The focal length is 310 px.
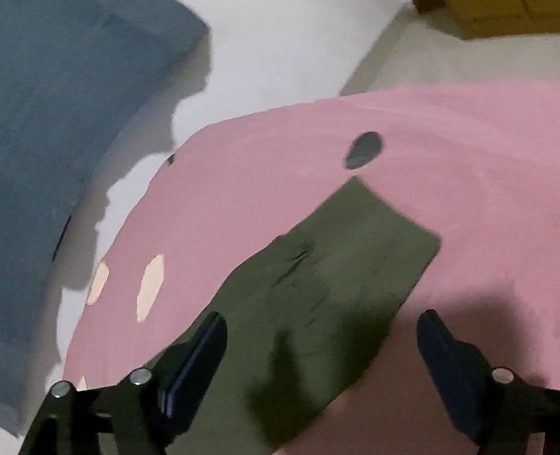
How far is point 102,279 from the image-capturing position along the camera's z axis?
63.5 cm

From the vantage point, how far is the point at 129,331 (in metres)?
0.409

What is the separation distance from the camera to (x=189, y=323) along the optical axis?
0.279 meters

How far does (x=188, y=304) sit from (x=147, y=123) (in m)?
0.760

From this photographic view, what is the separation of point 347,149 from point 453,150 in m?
0.090

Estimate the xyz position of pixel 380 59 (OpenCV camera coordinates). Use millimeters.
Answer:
(476, -857, 1313)

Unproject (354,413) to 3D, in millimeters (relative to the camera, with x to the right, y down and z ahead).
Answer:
(35, 95, 132)

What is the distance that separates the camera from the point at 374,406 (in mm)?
127

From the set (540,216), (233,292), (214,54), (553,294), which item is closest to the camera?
(553,294)

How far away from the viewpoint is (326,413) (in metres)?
0.141

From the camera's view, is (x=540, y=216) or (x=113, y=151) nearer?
(x=540, y=216)

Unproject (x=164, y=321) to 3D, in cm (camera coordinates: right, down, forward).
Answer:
(-13.7, 10.6, 32.6)

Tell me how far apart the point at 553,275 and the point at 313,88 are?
3.935 ft

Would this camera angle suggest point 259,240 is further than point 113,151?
No

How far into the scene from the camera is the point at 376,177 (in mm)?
205

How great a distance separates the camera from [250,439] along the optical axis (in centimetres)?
15.6

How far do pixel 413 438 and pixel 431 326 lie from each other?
6.5 cm

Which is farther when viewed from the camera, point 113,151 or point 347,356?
point 113,151

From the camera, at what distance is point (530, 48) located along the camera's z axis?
0.759 meters

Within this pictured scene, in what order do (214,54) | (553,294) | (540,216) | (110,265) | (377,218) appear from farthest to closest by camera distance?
(214,54) > (110,265) > (377,218) > (540,216) > (553,294)

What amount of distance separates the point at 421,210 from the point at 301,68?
44.07 inches

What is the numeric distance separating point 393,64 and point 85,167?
1384mm

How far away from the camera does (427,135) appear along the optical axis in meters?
0.197
